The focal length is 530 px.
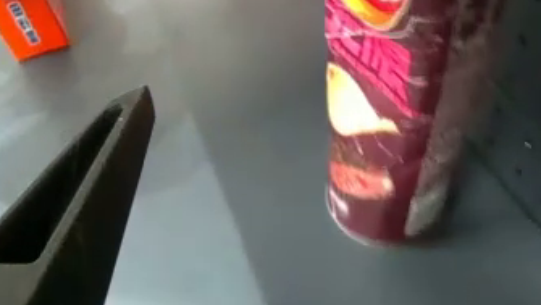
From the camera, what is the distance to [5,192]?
34.2cm

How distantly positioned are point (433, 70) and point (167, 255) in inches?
7.58

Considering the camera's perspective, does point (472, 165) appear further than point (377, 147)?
Yes

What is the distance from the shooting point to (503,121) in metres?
0.277

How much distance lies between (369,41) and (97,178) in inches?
4.54

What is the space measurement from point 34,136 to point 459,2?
304 millimetres

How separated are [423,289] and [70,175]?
0.740 feet

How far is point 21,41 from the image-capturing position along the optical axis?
401 millimetres

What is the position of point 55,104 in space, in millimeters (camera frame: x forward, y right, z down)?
(387, -151, -35)

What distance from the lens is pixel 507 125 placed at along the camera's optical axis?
0.895 feet

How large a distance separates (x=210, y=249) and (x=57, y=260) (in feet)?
0.750

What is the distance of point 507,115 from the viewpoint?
0.270 m

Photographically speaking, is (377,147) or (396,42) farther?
(377,147)

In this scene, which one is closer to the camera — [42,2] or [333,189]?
[333,189]

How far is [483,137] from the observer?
30.1 centimetres

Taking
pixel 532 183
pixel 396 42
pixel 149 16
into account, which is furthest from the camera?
pixel 149 16

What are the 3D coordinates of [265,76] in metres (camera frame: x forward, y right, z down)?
(0.388, -0.003, -0.056)

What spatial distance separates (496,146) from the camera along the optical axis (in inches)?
11.45

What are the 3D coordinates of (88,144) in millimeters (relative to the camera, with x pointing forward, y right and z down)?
(105, -35, -2)

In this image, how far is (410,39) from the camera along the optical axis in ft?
0.563

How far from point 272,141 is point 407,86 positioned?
0.171 meters

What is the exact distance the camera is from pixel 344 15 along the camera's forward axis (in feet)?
0.602

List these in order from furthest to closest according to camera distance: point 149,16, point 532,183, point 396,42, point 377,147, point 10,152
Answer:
point 149,16
point 10,152
point 532,183
point 377,147
point 396,42
